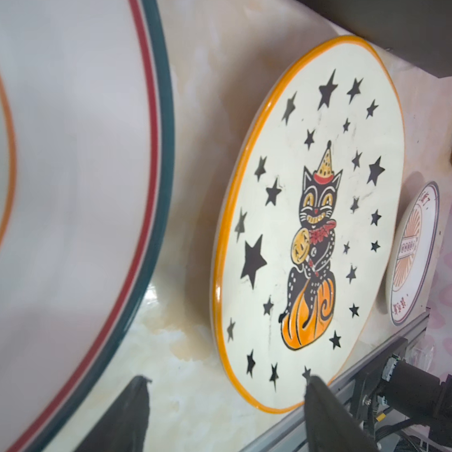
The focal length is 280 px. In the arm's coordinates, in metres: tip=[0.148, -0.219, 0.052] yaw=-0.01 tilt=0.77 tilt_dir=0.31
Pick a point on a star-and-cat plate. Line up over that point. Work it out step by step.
Star-and-cat plate: at (306, 222)
Spot straight below the gripper: (153, 333)
Error right in the picture ≈ 0.109 m
Error up in the picture ≈ 0.035 m
Picture right, in the arm's axes = (cos(yaw), sin(yaw)) = (cos(-0.01), sin(-0.01)) = (1.000, -0.010)
Picture up, in the arm's axes = (-sin(yaw), cos(yaw)) = (0.010, 1.000)
Move = error right × picture right + error up × picture up = 0.109 × (1.000, -0.010) + 0.035 × (0.010, 1.000) = (0.109, 0.034) m
New position = tip + move = (0.148, -0.219) + (0.109, 0.034) = (0.257, -0.185) m
Length of the move = √(0.109² + 0.034²) = 0.114 m
Lined up already (within 0.02 m)? 0.114 ≥ 0.02, so no
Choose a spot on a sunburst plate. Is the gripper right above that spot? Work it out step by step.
Sunburst plate: at (11, 202)
Spot straight below the gripper: (153, 333)
Error right in the picture ≈ -0.044 m
Error up in the picture ≈ 0.062 m
Picture right, in the arm's axes = (cos(yaw), sin(yaw)) = (cos(-0.01), sin(-0.01)) = (1.000, -0.010)
Picture up, in the arm's axes = (-sin(yaw), cos(yaw)) = (0.010, 1.000)
Move = error right × picture right + error up × picture up = -0.044 × (1.000, -0.010) + 0.062 × (0.010, 1.000) = (-0.043, 0.062) m
New position = tip + move = (0.148, -0.219) + (-0.043, 0.062) = (0.105, -0.157) m
Length of the move = √((-0.043)² + 0.062²) = 0.075 m
Lined up (within 0.02 m)? 0.075 ≥ 0.02, so no
